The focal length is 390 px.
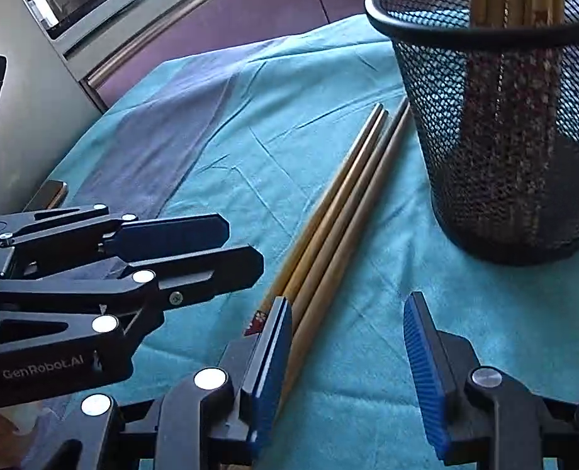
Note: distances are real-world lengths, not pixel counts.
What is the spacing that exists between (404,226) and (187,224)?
0.098 m

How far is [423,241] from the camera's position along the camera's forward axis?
15.6 cm

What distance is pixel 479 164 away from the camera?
4.14 inches

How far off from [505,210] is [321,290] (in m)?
0.079

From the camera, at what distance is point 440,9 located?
12.0 cm

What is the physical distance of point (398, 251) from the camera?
158 millimetres

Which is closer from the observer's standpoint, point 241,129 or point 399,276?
point 399,276

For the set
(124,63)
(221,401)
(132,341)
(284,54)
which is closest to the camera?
(221,401)

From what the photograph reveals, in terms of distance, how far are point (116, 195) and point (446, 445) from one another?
1.001ft

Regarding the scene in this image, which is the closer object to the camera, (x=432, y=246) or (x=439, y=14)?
(x=439, y=14)

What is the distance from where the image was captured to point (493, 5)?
0.104 meters

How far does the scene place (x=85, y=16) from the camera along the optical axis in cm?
69.3

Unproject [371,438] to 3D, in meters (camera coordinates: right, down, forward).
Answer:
(0.025, 0.070, 0.117)

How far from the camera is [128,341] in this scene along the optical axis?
4.20 inches

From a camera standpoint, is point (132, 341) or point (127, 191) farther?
point (127, 191)

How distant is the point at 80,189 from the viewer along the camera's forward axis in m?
0.352

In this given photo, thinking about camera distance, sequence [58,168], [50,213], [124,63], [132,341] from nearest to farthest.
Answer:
1. [132,341]
2. [50,213]
3. [58,168]
4. [124,63]

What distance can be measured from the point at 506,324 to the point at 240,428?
98 mm

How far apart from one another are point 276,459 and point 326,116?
199 mm

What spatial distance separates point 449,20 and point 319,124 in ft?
0.408

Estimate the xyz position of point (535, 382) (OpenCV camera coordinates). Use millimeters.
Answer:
(78, 50, 101)

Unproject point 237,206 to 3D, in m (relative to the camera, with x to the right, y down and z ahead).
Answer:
(-0.030, -0.016, 0.224)

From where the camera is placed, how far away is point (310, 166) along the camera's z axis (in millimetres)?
217
